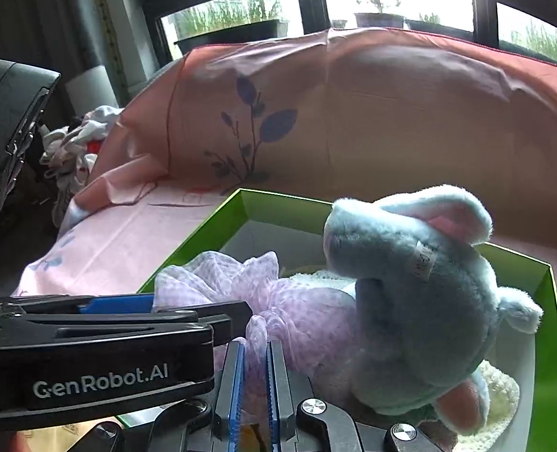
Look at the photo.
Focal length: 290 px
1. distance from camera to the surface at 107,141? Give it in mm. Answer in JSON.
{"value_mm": 456}
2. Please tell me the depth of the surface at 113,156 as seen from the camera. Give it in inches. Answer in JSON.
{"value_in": 17.7}
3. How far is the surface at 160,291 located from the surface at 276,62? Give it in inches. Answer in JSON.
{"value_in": 14.2}
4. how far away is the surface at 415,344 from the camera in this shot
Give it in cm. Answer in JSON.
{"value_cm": 9.8}
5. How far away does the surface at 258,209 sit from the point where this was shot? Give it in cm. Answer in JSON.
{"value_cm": 26.3}
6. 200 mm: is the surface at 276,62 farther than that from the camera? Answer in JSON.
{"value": true}
